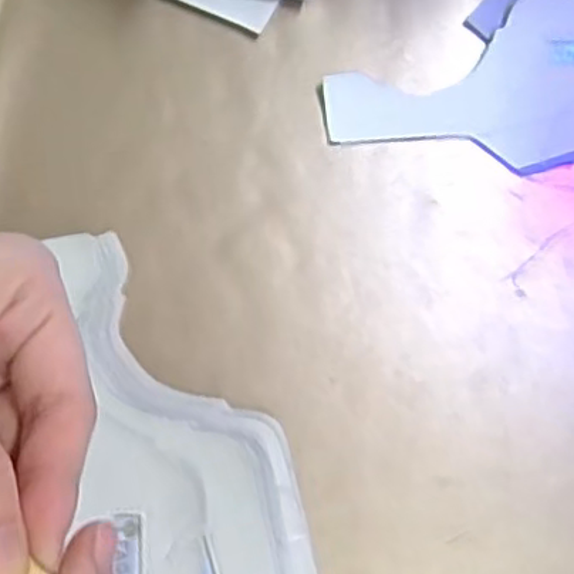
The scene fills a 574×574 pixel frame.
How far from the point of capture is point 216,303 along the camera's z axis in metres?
0.353

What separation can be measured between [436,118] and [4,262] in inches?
9.16

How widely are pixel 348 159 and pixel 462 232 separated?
6.2 cm

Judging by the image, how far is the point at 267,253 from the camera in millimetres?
360

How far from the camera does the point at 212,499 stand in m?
0.316

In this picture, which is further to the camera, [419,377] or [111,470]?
[419,377]

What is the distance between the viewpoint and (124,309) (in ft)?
1.135

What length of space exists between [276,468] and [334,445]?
0.031 meters

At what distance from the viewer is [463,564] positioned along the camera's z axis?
342 mm

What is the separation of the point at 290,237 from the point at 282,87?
0.240 ft

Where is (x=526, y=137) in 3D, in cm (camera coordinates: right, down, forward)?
(11.3, -7.1, 37.4)

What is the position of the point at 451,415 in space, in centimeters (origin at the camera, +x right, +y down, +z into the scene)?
(7.1, 5.5, 35.1)

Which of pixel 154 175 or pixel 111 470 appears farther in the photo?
pixel 154 175

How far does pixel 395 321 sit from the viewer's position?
0.357 meters

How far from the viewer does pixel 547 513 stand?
346 millimetres

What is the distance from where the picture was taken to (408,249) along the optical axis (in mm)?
363

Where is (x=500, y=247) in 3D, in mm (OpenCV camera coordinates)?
(97, -18, 365)

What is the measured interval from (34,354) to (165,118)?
196 millimetres

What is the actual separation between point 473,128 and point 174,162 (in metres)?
0.142

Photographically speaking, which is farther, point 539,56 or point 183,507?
point 539,56

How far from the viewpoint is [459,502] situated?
0.346 meters
